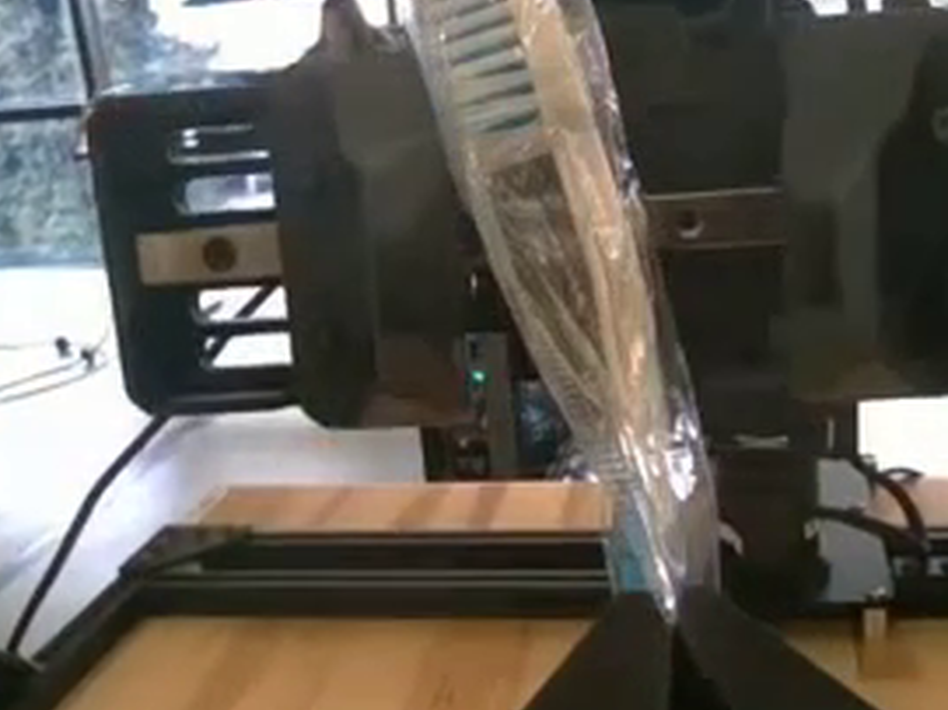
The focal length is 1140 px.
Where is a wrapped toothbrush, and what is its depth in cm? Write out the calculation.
Position in the image: (561, 162)
Edges: (473, 216), (633, 163)
Size in pixels = sqrt((633 - 473)^2 + (216 - 163)^2) = 169 px
Physical size ≈ 1.7 cm
Depth = focal length * physical size / size in pixels = 1140 * 1.7 / 169 = 11.5 cm
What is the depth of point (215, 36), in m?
4.338
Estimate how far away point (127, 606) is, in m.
0.648
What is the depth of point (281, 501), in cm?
79.2
